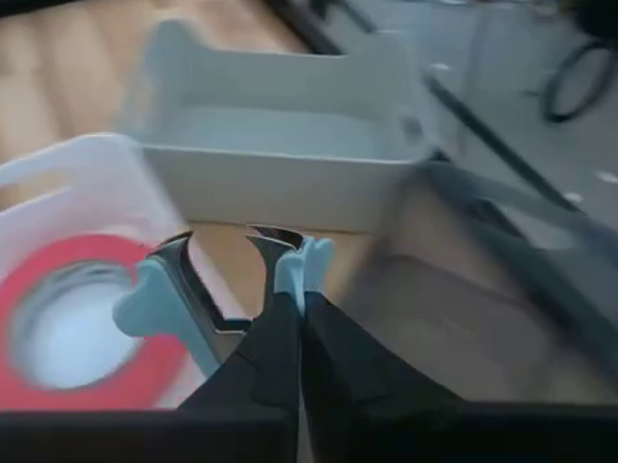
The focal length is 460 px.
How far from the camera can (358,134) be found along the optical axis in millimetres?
398

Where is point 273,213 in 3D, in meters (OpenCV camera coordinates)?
(-0.026, -0.012, 0.319)

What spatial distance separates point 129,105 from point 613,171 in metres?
1.767

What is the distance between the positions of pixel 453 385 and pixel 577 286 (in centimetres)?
9.0

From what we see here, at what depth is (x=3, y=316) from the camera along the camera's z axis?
24.2cm

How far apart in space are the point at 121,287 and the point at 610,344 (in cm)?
29.7

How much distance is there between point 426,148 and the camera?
29.2cm

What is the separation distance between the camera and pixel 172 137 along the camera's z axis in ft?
1.213

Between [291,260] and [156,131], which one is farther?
[156,131]

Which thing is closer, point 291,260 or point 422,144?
point 291,260

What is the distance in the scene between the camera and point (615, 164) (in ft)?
5.507

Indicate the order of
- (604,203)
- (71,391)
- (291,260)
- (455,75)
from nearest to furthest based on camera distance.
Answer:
(291,260), (71,391), (604,203), (455,75)

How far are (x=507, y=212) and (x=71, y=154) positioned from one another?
259 mm

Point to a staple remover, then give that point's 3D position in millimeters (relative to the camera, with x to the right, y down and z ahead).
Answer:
(175, 291), at (-39, 18, 130)

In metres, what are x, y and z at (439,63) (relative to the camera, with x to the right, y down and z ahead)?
(0.517, -0.678, 1.932)

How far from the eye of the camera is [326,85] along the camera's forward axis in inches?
15.27

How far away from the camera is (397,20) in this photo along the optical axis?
210.1 cm

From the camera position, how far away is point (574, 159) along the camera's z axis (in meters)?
1.670
